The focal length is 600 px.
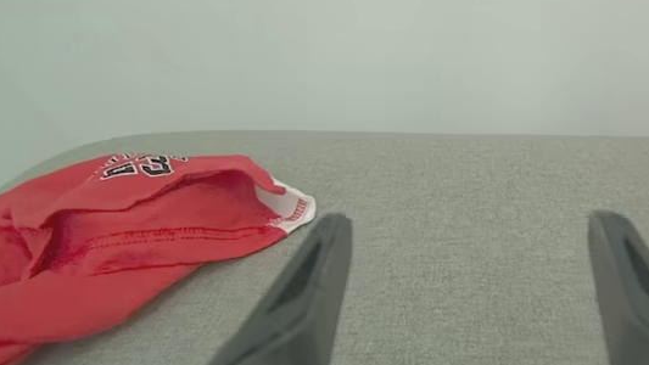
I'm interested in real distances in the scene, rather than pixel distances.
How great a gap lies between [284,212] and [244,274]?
0.05 metres

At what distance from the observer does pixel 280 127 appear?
0.67 metres

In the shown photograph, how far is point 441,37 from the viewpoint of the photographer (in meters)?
0.59

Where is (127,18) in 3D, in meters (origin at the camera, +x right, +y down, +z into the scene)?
(-0.193, -0.164, 0.659)

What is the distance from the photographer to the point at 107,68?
68.6 cm

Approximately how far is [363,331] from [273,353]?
0.19 m

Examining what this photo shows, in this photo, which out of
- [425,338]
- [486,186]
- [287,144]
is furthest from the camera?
[287,144]

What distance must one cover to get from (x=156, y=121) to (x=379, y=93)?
24.6cm

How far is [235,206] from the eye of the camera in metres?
0.34

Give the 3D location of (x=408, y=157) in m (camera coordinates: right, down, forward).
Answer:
(0.060, -0.018, 0.424)

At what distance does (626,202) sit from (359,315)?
0.595ft

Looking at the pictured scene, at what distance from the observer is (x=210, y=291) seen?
0.31 metres

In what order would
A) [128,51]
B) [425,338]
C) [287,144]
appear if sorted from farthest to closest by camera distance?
[128,51] > [287,144] > [425,338]

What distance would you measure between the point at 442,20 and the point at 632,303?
0.54m

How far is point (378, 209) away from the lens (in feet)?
1.17

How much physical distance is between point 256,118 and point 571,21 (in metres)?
0.35

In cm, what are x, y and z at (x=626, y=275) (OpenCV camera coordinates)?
(4.7, 1.5, 8.5)

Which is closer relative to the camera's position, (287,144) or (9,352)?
(9,352)

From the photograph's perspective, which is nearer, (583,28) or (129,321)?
(129,321)

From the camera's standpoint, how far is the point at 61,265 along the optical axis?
0.31 meters

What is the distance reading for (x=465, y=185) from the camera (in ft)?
1.22

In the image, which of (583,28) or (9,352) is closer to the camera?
(9,352)

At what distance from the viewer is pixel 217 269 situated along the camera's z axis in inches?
12.75
